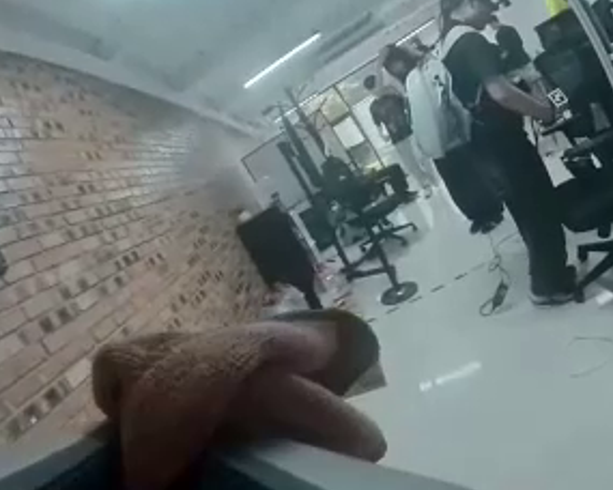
Say the depth of the cloth at pixel (220, 383). Answer in centimetres.
About 8.1 cm.

The spot at pixel (97, 476) is it farther from camera than the spot at pixel (54, 243)?
Nope.

I want to know how far the spot at pixel (82, 162) is from the camera. Answer in centimetres.
About 120.2 cm.

